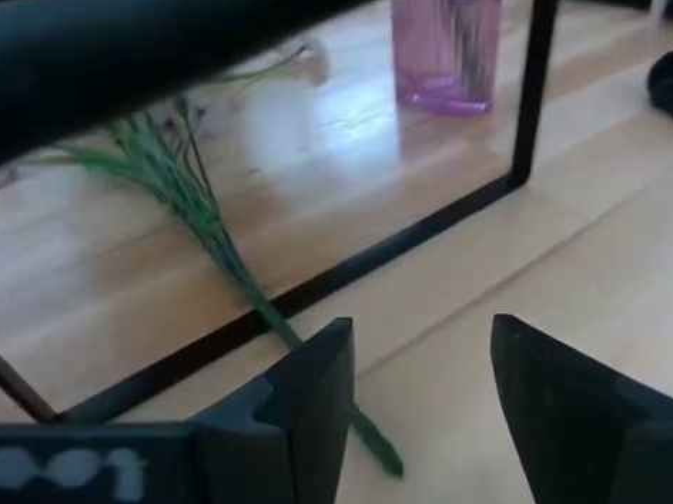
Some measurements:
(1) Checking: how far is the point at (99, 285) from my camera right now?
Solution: Approx. 19.4 cm
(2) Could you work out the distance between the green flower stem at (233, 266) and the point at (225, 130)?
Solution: Approx. 13.9 cm
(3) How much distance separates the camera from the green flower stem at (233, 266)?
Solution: Approx. 18.9 cm
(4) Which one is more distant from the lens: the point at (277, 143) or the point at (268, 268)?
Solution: The point at (277, 143)
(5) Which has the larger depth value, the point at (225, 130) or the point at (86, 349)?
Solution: The point at (225, 130)
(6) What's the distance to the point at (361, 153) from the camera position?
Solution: Approx. 25.4 cm
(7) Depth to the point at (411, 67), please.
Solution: Approx. 27.7 cm
